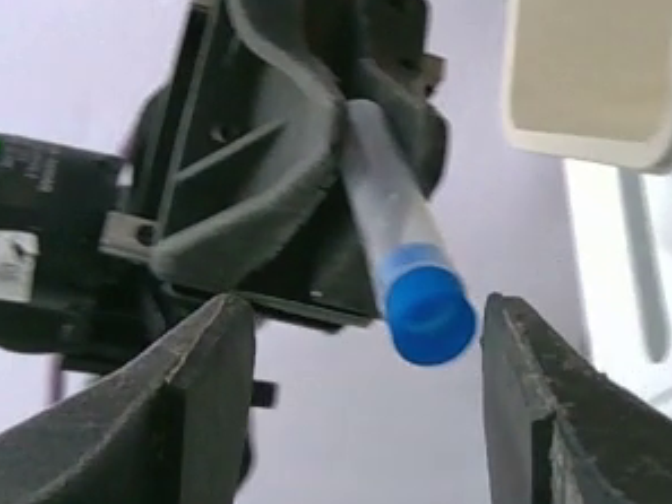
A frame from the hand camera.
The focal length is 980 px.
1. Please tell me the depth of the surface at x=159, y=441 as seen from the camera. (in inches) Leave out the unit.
3.8
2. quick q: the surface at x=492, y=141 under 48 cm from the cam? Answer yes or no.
No.
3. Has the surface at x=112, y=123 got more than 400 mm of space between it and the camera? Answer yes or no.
Yes.
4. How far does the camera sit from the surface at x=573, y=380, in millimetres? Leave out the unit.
102
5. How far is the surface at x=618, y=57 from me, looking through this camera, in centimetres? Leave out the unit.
54.7
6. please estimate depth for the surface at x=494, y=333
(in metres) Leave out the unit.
0.123
